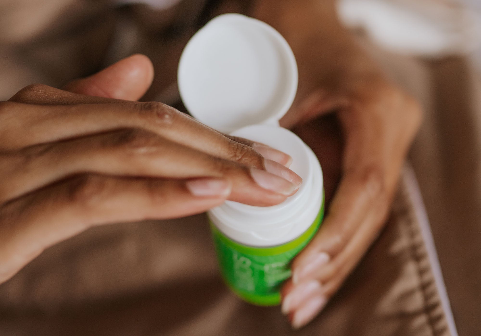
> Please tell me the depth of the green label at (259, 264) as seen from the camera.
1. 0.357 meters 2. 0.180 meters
2
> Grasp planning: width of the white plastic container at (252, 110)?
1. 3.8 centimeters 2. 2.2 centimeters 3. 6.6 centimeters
1
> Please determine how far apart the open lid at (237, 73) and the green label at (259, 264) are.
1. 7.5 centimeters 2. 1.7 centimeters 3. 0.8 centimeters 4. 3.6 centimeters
1
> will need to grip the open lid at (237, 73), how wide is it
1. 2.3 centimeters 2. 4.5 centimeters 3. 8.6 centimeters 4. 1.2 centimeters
2
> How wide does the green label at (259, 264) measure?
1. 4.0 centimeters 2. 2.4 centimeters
1
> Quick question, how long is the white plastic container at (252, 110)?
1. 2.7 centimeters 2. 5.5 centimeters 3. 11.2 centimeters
3
